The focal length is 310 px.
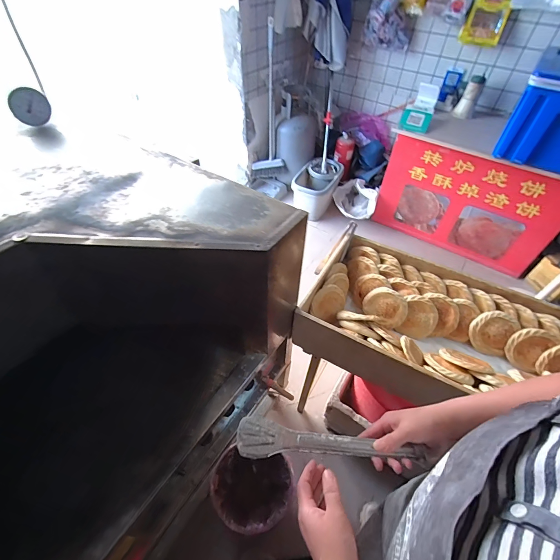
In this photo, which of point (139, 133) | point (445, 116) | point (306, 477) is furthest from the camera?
point (139, 133)

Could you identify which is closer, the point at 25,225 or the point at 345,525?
the point at 345,525

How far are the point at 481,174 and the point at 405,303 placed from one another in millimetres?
1179

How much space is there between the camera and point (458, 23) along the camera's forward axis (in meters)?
1.688

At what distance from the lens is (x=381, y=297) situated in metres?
0.976

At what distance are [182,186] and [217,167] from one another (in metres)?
1.730

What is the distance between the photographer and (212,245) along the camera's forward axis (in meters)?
0.562

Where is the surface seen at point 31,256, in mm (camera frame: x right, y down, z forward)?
(-454, -44, 564)

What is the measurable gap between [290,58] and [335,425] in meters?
2.207

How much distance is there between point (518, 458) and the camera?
0.237m

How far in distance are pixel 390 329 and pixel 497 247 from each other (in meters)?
1.360

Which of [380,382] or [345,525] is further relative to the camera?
[380,382]

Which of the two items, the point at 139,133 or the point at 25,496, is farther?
the point at 139,133

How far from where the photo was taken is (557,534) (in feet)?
0.643

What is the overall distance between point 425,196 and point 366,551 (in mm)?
1819

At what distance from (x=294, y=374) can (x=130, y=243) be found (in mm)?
1008

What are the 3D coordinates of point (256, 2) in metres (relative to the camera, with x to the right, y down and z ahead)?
(-0.123, -1.457, 1.621)

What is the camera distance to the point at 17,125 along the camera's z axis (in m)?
0.850

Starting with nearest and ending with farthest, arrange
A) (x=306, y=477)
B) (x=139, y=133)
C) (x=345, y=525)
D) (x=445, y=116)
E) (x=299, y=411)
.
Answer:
(x=345, y=525)
(x=306, y=477)
(x=299, y=411)
(x=445, y=116)
(x=139, y=133)

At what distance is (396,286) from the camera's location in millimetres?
1002

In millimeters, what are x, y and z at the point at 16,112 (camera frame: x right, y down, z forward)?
(-693, -440, 812)

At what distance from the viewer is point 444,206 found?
187.6 cm

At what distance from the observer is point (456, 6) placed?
161.0 centimetres
